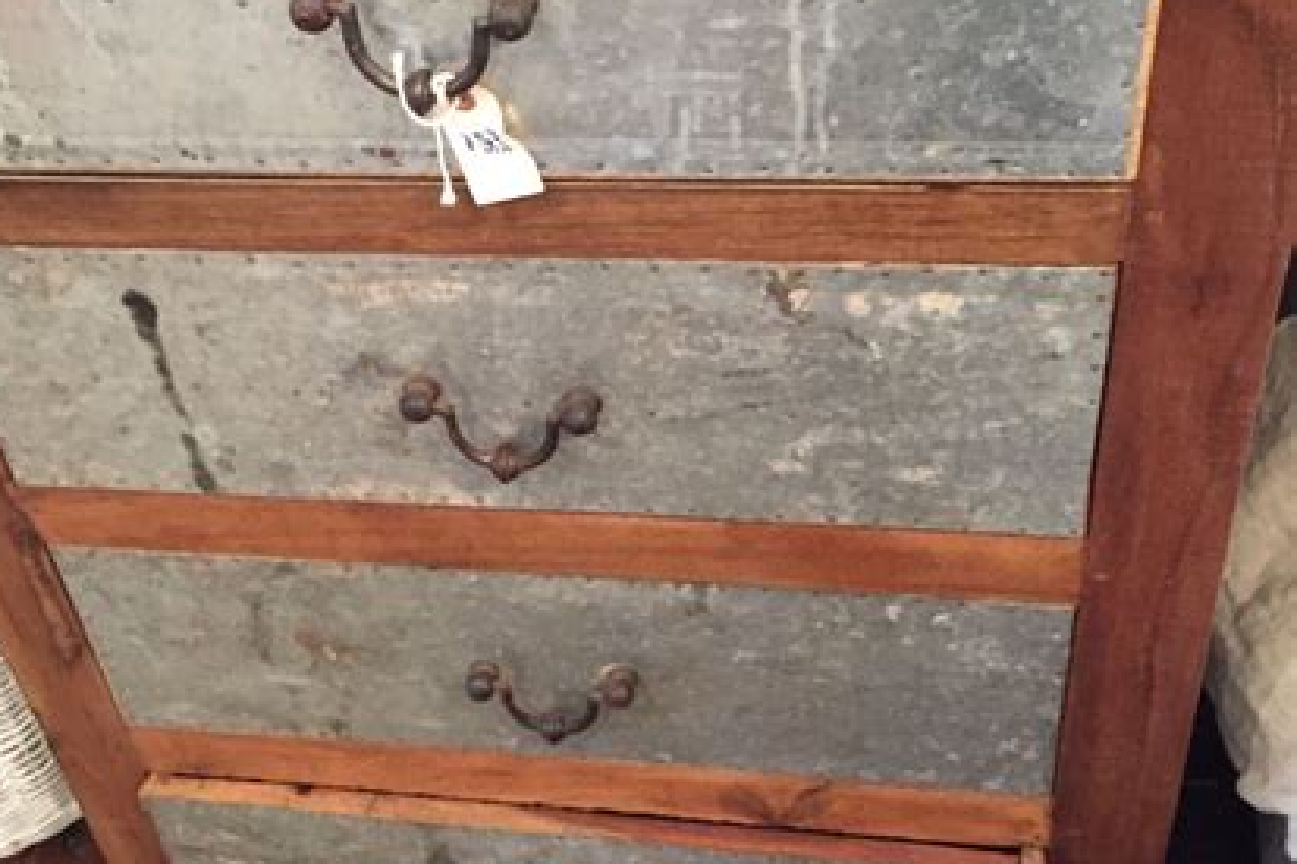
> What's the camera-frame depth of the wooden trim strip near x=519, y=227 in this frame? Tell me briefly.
Close to 1.39 m.
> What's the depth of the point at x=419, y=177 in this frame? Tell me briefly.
Close to 1.38 m.
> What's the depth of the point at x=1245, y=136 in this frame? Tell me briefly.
Close to 1.29 m.
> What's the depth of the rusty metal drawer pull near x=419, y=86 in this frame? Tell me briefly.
Close to 1.32 m.
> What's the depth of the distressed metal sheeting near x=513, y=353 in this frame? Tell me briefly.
Close to 1.45 m.
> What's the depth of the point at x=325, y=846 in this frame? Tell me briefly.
Close to 1.80 m.
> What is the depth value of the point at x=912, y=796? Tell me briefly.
Looks like 1.64 m.
